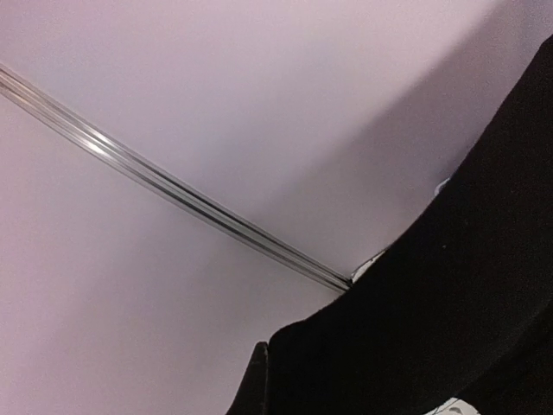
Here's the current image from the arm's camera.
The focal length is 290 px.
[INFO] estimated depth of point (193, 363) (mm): 324
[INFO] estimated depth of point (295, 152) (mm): 491
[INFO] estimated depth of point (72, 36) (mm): 321
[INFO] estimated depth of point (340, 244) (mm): 647
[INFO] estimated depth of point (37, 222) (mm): 280
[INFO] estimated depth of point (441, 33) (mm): 364
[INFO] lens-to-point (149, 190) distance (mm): 470
